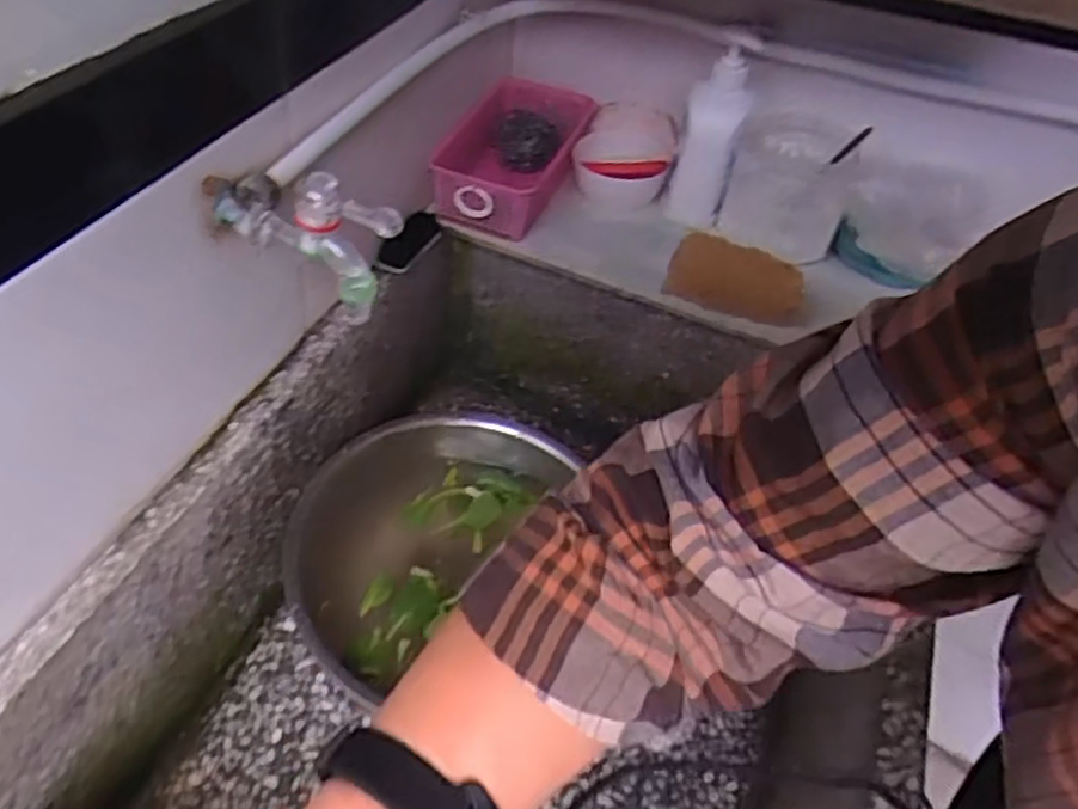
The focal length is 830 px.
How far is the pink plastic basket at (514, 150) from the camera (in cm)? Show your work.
Edges: (541, 82), (469, 226)
Physical size ≈ 15.7 cm
Apparent size = √((541 - 469)² + (226 - 82)²) = 161 px
Depth = focal length × physical size / apparent size = 830 × 15.7 / 161 = 80.9 cm
